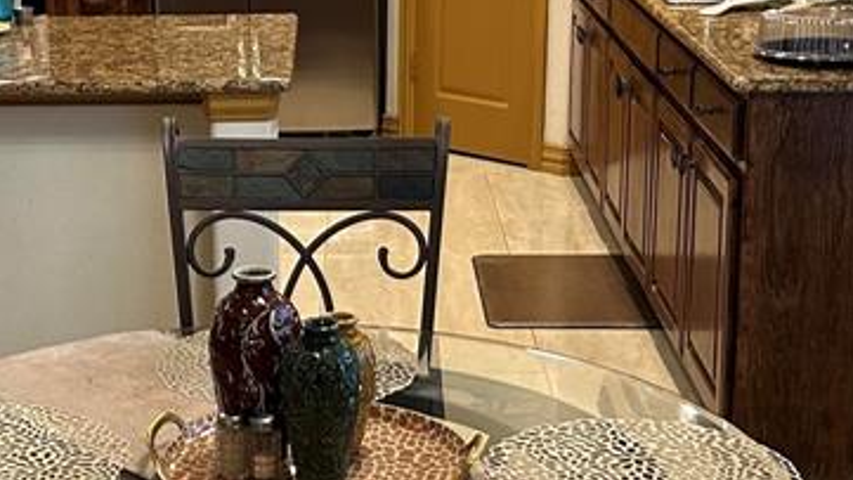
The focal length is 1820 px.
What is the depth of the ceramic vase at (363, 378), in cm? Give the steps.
Opposite edges: (336, 312), (352, 466)
Actual size ~ 19.2 cm
Apparent size = sqrt((352 - 336)**2 + (466 - 312)**2) = 155 px
Depth = focal length * actual size / apparent size = 1820 * 19.2 / 155 = 225.4 cm
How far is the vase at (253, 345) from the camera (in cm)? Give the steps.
Opposite edges: (267, 271), (228, 418)
Actual size ~ 18.1 cm
Apparent size = sqrt((267 - 228)**2 + (418 - 271)**2) = 152 px
Depth = focal length * actual size / apparent size = 1820 * 18.1 / 152 = 216.7 cm
